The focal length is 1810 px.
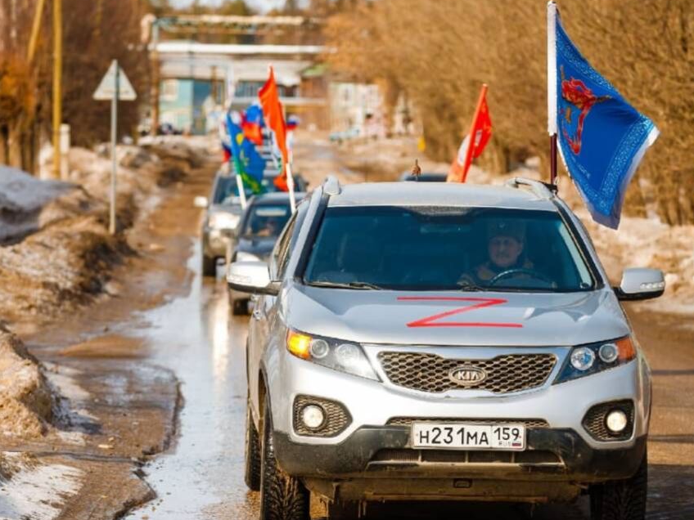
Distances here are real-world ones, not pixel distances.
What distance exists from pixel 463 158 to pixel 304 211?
8025 mm

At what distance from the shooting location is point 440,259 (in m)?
8.68

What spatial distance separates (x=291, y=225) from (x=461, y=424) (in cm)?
239

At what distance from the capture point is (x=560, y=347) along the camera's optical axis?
762 centimetres

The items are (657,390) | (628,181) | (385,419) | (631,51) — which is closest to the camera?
(385,419)

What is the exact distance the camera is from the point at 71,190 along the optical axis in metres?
42.5

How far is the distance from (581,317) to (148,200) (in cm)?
4205

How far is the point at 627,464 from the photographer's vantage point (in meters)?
7.69

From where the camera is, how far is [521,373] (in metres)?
7.58

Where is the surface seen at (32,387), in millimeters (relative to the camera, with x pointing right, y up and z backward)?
(-1973, -798, -11387)

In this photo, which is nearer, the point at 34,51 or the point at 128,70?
the point at 34,51

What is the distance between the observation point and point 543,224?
8.94m

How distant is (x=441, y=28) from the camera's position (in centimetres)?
4933

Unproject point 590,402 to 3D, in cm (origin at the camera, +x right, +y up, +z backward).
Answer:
(103, -60, -759)

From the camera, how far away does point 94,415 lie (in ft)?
41.4

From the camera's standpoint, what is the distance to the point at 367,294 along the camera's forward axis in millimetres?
8196

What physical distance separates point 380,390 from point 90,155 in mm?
53278

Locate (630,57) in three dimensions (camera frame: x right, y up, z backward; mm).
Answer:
(4410, 3151, -27985)

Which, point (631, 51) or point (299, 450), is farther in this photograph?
point (631, 51)

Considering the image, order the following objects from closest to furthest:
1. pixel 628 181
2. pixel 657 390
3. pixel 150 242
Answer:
pixel 628 181, pixel 657 390, pixel 150 242

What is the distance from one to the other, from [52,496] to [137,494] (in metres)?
0.62

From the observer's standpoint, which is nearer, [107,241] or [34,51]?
[107,241]

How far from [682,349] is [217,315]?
20.2 ft
